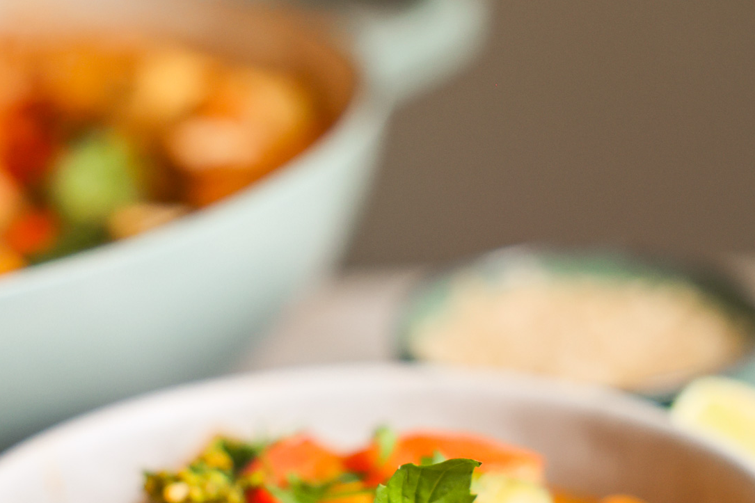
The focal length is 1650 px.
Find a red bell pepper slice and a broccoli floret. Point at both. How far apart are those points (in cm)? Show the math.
Red bell pepper slice: at (448, 449), depth ≈ 34.4 cm
Broccoli floret: at (206, 499), depth ≈ 32.6 cm
Difference across the image ≈ 5.0 cm
Depth difference = 34.4 − 32.6 = 1.8 cm
Distance = √(difference across the image² + depth difference²) = √(5.0² + 1.8²) = 5.3 cm
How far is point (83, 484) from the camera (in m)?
0.357
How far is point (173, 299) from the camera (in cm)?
38.6
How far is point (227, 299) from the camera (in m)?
0.404
